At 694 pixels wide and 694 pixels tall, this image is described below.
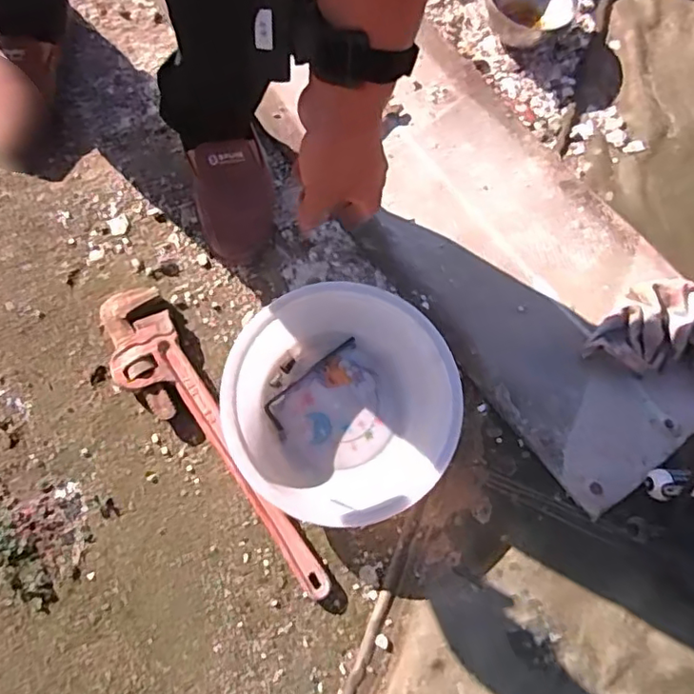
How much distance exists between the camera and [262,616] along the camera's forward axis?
0.625 meters

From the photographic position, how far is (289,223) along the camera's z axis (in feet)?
2.431

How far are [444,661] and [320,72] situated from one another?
57.2cm

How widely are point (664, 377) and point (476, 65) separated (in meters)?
0.487

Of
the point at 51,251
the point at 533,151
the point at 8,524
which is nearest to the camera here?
the point at 8,524

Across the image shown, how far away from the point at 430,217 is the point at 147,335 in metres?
0.382

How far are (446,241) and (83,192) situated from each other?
46.3 centimetres

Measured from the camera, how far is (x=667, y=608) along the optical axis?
0.631m

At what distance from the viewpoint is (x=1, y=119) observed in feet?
2.390

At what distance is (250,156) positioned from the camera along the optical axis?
2.322 ft

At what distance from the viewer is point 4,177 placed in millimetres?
712

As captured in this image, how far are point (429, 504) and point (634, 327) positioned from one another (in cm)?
31.2

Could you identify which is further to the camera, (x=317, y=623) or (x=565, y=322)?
(x=565, y=322)

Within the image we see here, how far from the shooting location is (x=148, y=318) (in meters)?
0.665

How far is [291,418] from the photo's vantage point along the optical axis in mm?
675

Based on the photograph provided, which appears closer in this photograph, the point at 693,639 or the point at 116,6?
the point at 693,639

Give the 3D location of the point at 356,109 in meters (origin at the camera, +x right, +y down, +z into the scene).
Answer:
(0.006, -0.163, 0.393)

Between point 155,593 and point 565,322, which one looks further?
point 565,322

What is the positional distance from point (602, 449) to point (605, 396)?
61 mm

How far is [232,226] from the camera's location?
709 mm

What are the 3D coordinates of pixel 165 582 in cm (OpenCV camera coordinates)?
(-19.5, 25.1, 62.6)

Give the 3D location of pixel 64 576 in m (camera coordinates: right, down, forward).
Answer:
(-0.300, 0.242, 0.615)

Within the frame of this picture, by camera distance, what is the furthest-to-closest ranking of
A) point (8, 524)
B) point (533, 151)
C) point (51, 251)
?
point (533, 151) → point (51, 251) → point (8, 524)
